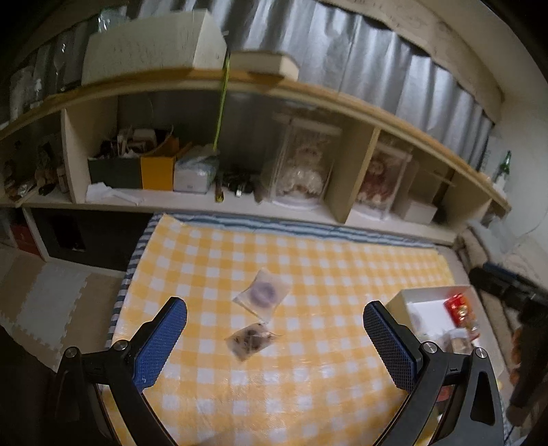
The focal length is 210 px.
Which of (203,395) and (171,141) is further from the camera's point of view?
(171,141)

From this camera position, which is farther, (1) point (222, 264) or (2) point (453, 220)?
(2) point (453, 220)

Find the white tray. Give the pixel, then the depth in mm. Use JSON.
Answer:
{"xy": [401, 298], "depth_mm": 331}

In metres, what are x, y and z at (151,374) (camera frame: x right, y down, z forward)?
(-0.046, 0.052, 0.063)

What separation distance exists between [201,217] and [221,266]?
4.85 inches

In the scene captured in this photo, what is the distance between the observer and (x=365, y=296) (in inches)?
13.85

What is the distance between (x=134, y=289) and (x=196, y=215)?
19.8cm

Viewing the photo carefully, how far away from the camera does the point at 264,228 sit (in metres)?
0.41

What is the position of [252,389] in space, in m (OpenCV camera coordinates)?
(-0.023, 0.171, 0.206)

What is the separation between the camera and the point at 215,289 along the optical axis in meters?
0.29

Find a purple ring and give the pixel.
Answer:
(262,295)

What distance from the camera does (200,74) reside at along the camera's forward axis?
0.867 feet

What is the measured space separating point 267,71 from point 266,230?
11.19 inches

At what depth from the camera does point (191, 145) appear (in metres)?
0.52

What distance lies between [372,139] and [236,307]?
397 mm

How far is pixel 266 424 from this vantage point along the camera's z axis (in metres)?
0.18

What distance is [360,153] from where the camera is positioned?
1.366ft

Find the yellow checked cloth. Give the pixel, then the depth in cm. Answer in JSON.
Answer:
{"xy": [343, 260], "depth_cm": 40.1}

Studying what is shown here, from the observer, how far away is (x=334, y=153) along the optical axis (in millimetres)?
481

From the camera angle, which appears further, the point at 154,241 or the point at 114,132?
the point at 114,132
